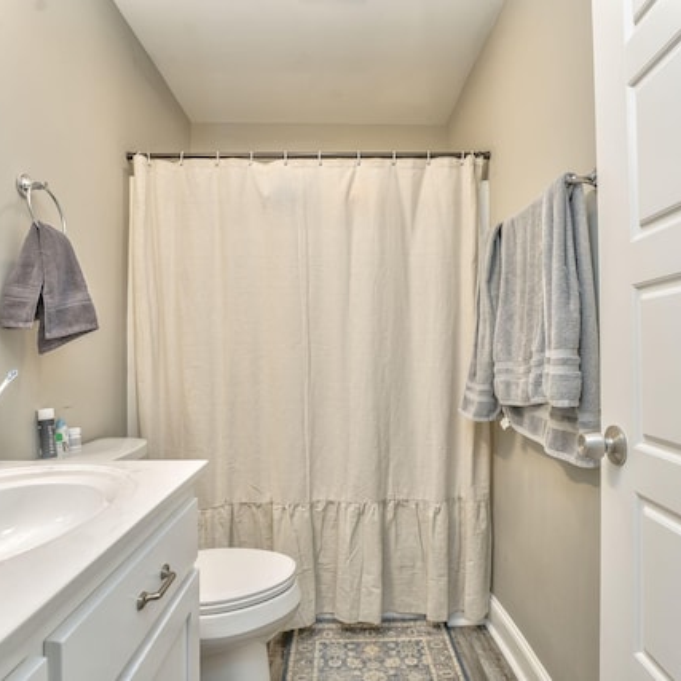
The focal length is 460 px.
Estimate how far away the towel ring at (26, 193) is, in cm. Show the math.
Edges: (20, 175), (66, 233)
Physical size ≈ 21.0 cm
Size in the image = √((66 - 20)² + (233 - 175)²) = 74 px
Distance = focal length × physical size / size in the image = 460 × 21.0 / 74 = 130.5 cm
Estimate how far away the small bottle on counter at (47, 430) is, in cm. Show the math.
Edges: (45, 407), (46, 458)
Physical size ≈ 15.0 cm
Size in the image = √((46 - 45)² + (458 - 407)²) = 51 px
Distance = focal length × physical size / size in the image = 460 × 15.0 / 51 = 135.3 cm
